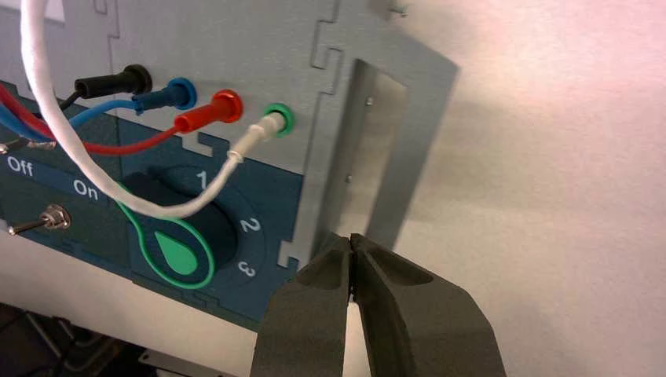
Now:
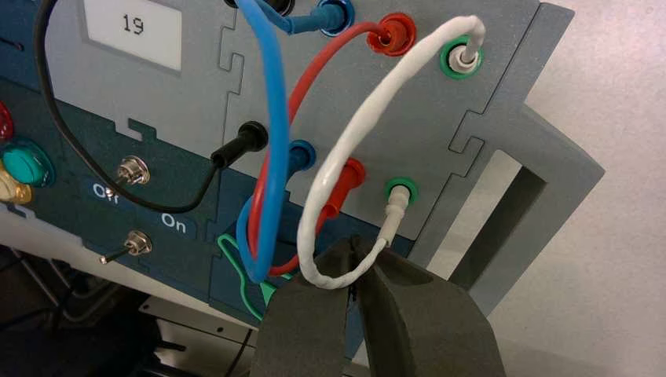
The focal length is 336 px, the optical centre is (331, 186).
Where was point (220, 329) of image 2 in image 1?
[219, 376]
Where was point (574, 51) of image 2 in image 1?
[515, 124]
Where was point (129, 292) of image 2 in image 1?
[130, 342]
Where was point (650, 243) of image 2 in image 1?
[611, 290]
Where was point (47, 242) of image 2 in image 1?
[50, 299]
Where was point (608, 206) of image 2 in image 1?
[567, 257]
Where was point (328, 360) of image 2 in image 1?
on the gripper
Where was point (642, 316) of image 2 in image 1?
[617, 360]
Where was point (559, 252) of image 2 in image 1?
[530, 300]
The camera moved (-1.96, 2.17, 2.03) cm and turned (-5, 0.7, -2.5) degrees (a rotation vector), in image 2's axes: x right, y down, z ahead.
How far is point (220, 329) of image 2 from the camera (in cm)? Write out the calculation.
Same point in image 1: (219, 376)
Lens distortion: small
Without the rotation = (219, 376) rotated by (5, -0.7, 2.5) degrees = (212, 335)
Shift in x = 212 - 220 = -8 px, too small to triangulate
Depth ~ 53.1 cm
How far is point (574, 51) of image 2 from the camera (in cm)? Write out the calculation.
Same point in image 1: (515, 124)
Lens distortion: small
Without the rotation = (515, 124) rotated by (5, -0.7, 2.5) degrees = (516, 102)
Shift in x = 516 - 574 = -58 px
Pixels from centre = 516 - 331 = 185 px
Depth = (focal length * move right - pixels from centre * move ahead) / shift = (336 * (-1.96) - 185 * 2.03) / (-58) = (-658.56 - 375.55) / (-58) = -1034.11 / (-58) = 17.8 cm
